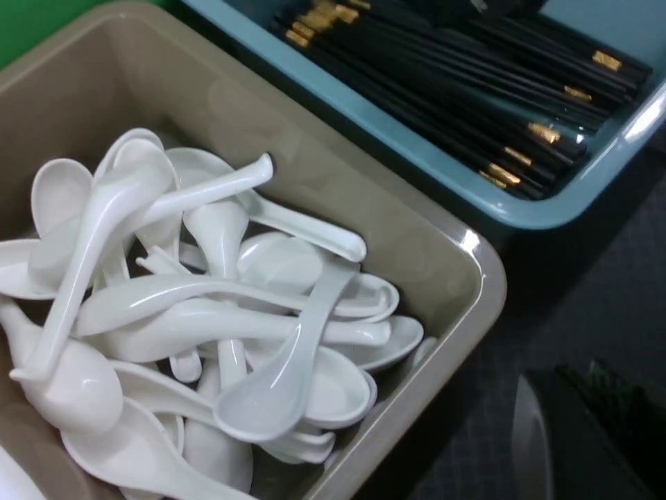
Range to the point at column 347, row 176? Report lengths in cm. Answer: 33.9 cm
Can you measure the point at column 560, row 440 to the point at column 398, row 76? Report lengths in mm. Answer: 393 mm
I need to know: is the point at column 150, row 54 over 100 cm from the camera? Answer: no
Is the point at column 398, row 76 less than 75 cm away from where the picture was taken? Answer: yes
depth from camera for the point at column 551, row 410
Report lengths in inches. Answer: 3.9 in
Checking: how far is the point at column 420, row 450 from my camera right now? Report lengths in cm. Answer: 34.6 cm
